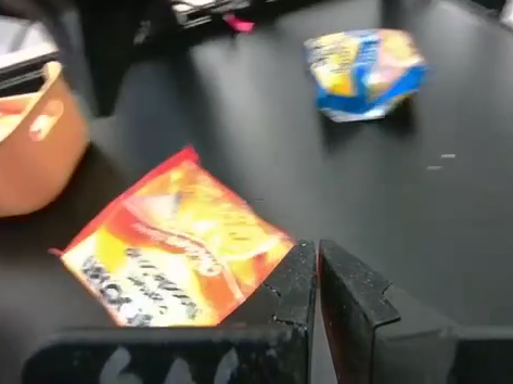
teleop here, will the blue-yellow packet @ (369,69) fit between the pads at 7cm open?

no

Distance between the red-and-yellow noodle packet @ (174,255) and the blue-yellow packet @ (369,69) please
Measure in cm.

about 23.0cm

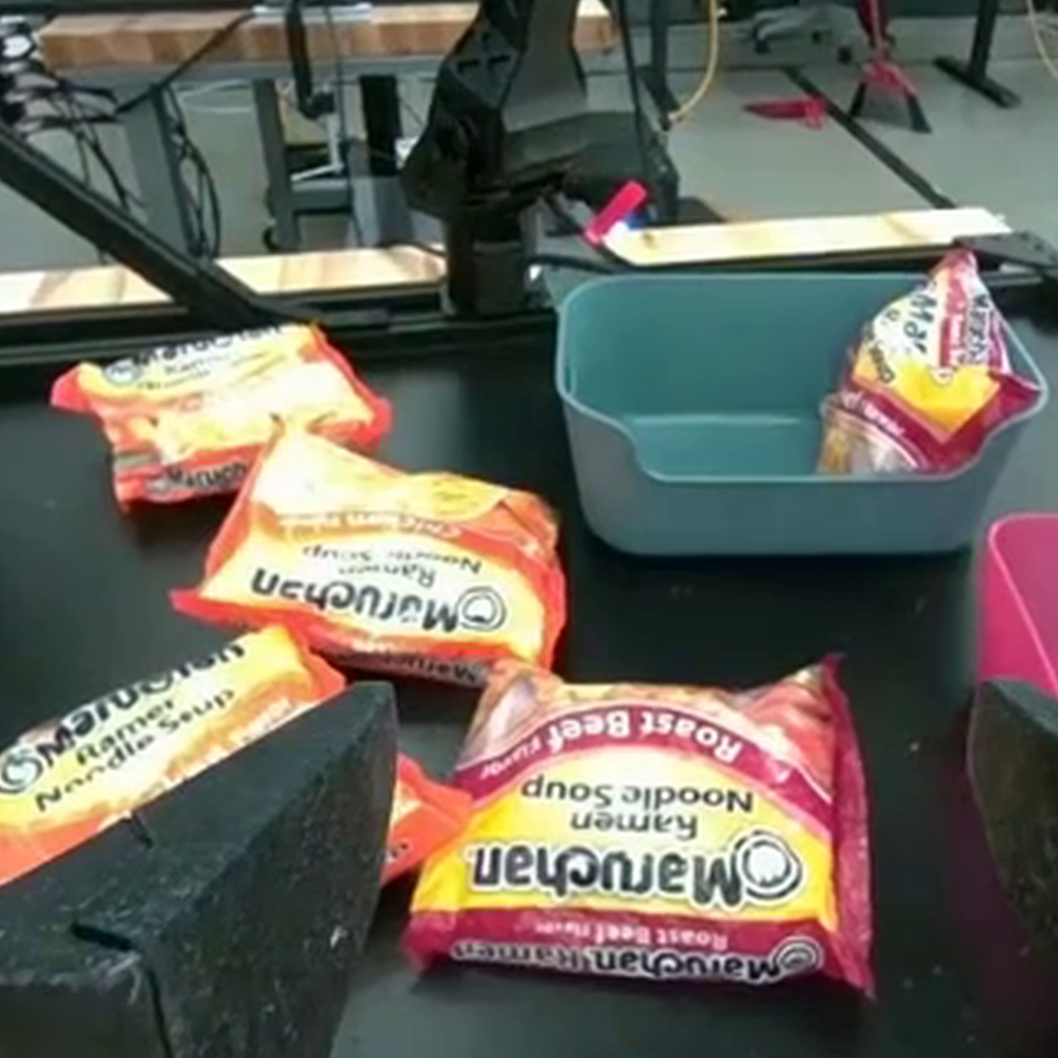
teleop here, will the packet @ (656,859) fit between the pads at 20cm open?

yes

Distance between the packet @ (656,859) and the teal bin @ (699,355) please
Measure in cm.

about 29.9cm

